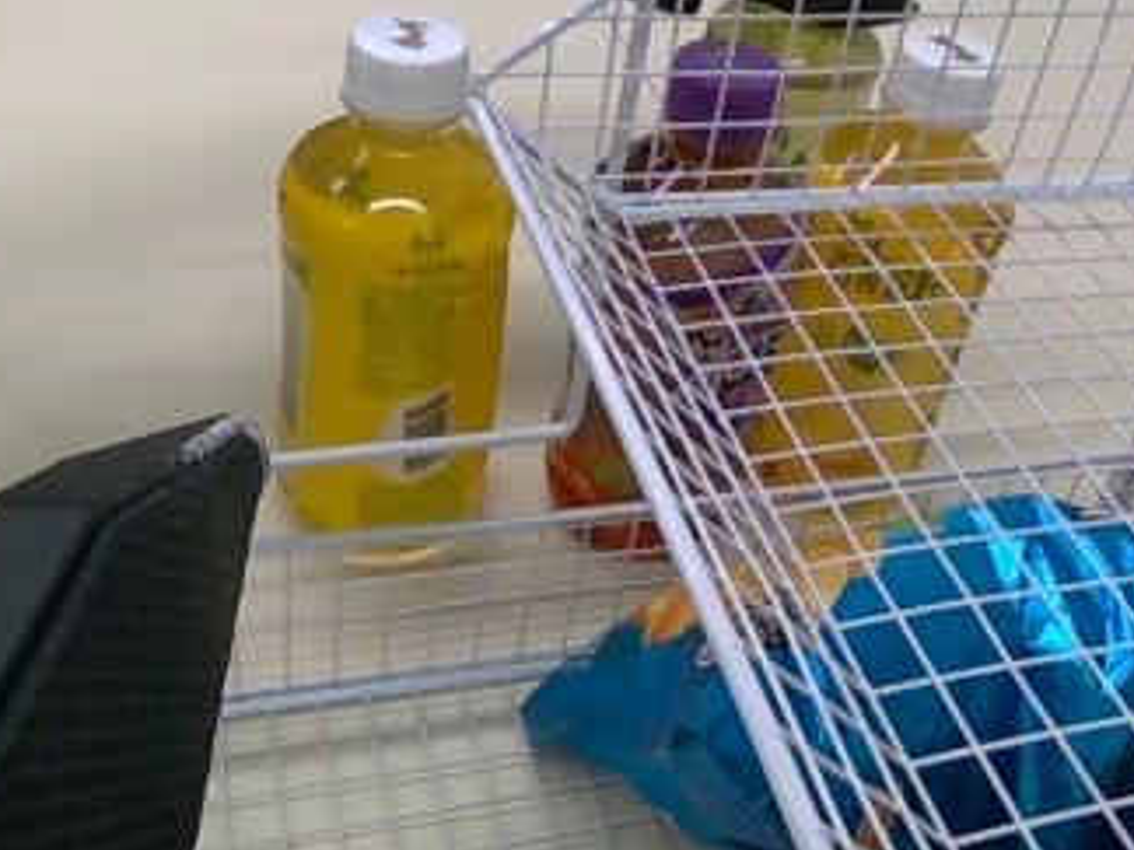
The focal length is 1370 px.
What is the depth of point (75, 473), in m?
0.08
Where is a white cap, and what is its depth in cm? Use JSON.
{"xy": [407, 61], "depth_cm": 30.7}
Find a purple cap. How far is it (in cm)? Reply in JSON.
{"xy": [729, 82], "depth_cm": 29.7}
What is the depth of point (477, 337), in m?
0.35
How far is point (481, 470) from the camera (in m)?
0.38
